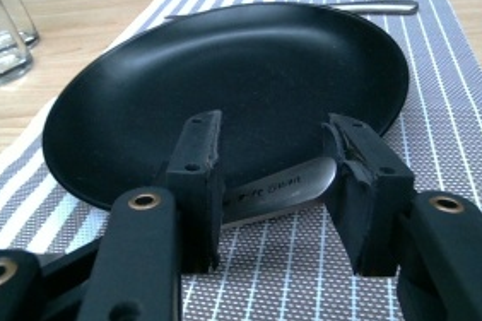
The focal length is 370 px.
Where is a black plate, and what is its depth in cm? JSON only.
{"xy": [281, 64], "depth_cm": 25.6}
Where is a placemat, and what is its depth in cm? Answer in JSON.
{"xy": [282, 289], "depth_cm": 14.4}
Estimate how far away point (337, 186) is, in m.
0.090
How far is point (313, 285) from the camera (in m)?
0.143
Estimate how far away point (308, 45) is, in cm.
26.1
